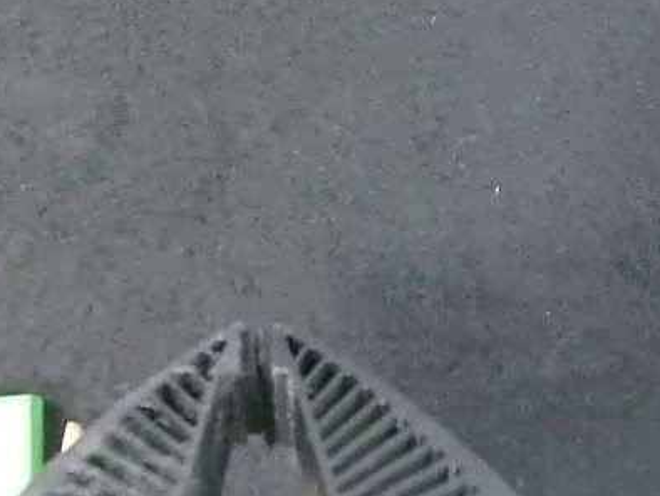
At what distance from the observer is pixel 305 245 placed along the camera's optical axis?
7.02 inches

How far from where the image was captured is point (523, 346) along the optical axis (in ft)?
0.567

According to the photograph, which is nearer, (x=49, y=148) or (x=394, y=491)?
(x=394, y=491)

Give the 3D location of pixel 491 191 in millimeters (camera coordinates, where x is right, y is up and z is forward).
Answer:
(39, 13, 183)

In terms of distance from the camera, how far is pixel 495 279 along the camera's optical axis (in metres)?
0.177

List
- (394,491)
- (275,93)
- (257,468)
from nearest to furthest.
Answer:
(394,491), (257,468), (275,93)

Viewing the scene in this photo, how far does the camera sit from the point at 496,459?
16.6cm

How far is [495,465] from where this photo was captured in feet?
0.543

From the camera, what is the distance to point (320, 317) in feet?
0.570

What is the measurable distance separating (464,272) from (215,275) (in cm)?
5.8

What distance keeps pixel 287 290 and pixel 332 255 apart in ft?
0.044

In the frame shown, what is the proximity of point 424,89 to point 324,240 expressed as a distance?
4.7cm

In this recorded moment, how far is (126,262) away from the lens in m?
0.176

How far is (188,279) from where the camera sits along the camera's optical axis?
175 millimetres

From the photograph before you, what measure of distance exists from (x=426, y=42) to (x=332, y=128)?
3.4 centimetres

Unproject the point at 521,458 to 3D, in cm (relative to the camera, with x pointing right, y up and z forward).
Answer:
(4.2, -4.6, 16.6)

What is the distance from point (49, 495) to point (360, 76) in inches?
5.18

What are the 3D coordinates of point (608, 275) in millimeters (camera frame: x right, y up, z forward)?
(65, -6, 178)

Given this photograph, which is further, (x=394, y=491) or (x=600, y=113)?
(x=600, y=113)

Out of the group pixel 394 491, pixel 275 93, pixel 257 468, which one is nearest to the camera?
pixel 394 491

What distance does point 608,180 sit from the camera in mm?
185

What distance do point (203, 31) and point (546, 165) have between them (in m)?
0.092

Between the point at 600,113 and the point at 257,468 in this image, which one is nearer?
the point at 257,468
